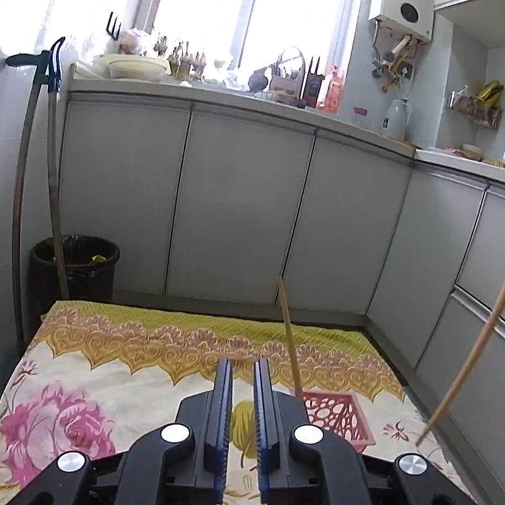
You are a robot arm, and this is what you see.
The grey cabinets has a width of forty centimetres.
Relative to the camera, the black bin sits at a depth of seventy-four centimetres.
Measured from the camera, the flowered cloth is thirty-eight centimetres away.
Measured from the camera, the farther of the grey cabinets and the pink lattice basket is the grey cabinets.
